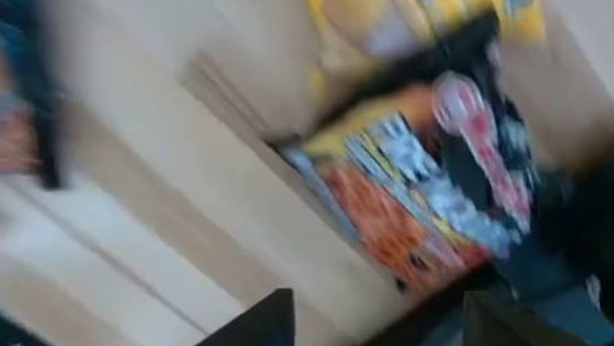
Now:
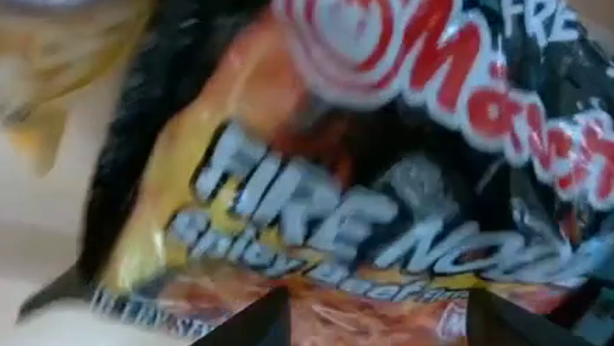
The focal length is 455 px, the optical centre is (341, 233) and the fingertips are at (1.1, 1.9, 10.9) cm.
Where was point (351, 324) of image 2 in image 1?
[385, 222]
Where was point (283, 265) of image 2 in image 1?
[380, 175]
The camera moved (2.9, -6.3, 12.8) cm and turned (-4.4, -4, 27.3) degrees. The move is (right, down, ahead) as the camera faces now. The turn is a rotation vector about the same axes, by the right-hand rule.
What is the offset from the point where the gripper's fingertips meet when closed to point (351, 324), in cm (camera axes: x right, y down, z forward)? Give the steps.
In image 1: (385, 222)
Lens distortion: small
With the camera's turn undone = (385, 222) rotated by (4.4, 4, -27.3) degrees = (398, 161)
Parallax in y = 161 − 324 = -163 px
Pixels from centre = 161 − 233 = -72 px
Depth = (focal length × move down − pixels from centre × move ahead) / parallax = (455 × (-6.3) − (-72) × 12.8) / (-163) = (-2866.5 − (-921.6)) / (-163) = -1944.9 / (-163) = 11.9 cm
Right of the camera = (x − centre x) × depth / focal length = (351 − 341) × 11.9 / 455 = 0.3 cm
Down from the camera = (y − centre y) × depth / focal length = (324 − 233) × 11.9 / 455 = 2.4 cm
Offset = (right, down, depth) − fingertips = (0.3, 2.4, 11.9) − (1.1, 1.9, 10.9) = (-0.8, 0.5, 1.0) cm
Between the fingers? maybe
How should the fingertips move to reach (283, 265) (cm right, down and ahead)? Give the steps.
In image 1: (380, 175)
Lens distortion: small
With the camera's turn undone = (380, 175) rotated by (4.4, 4, -27.3) degrees = (372, 121)
Parallax in y = 121 − 265 = -144 px
Pixels from centre = 121 − 233 = -112 px
Depth = (focal length × move down − pixels from centre × move ahead) / parallax = (455 × (-6.3) − (-112) × 12.8) / (-144) = (-2866.5 − (-1433.6)) / (-144) = -1432.9 / (-144) = 10.0 cm
Right of the camera = (x − centre x) × depth / focal length = (283 − 341) × 10.0 / 455 = -1.3 cm
Down from the camera = (y − centre y) × depth / focal length = (265 − 233) × 10.0 / 455 = 0.7 cm
Offset = (right, down, depth) − fingertips = (-1.3, 0.7, 10.0) − (1.1, 1.9, 10.9) = (-2.4, -1.2, -0.9) cm
Between the fingers? maybe
